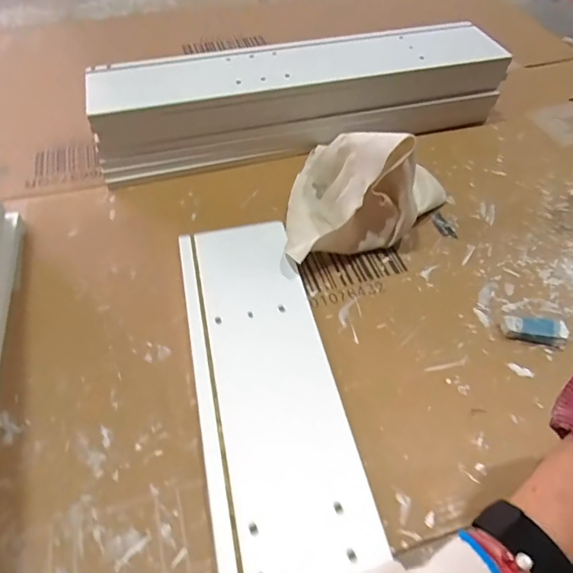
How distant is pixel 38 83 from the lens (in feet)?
2.38

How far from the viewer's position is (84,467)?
0.37m

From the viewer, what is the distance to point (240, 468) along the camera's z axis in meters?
0.36

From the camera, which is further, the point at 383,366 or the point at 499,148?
the point at 499,148

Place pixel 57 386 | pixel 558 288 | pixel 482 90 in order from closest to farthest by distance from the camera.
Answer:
1. pixel 57 386
2. pixel 558 288
3. pixel 482 90

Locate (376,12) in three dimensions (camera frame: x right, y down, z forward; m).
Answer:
(0.194, -0.588, 0.990)

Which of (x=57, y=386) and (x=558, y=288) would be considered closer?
(x=57, y=386)

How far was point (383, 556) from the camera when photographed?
1.059 feet

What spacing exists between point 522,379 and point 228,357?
0.890 ft

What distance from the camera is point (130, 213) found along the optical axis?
56.5cm

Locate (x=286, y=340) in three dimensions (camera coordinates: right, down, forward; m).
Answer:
(0.000, 0.051, 0.436)

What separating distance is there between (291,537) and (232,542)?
43mm

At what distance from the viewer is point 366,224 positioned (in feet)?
1.63

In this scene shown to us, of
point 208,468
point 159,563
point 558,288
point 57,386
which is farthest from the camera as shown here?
point 558,288

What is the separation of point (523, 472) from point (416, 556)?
4.36 inches

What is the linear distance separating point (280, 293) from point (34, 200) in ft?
1.13

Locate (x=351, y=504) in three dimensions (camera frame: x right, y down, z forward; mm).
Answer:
(49, 163, 344)

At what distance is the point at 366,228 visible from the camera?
502mm

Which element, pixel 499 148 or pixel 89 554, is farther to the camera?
pixel 499 148

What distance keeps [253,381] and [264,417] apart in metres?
0.04

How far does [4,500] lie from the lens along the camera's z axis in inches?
14.06

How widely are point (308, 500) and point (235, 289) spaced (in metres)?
0.21

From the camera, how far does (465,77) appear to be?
24.50 inches
